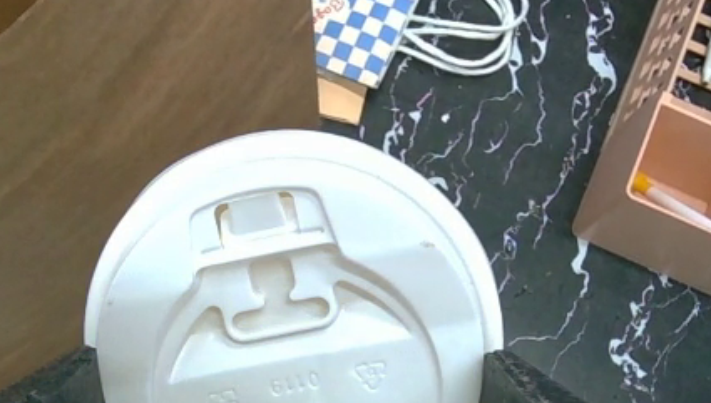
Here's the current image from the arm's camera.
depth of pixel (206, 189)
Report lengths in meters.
0.131 meters

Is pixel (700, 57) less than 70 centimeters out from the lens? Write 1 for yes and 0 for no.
1

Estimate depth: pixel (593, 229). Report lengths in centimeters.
48.1 centimeters

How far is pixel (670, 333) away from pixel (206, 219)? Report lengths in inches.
17.1 inches

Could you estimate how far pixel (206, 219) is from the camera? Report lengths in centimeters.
13.2 centimeters

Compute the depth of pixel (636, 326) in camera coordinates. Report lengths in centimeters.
48.5 centimeters

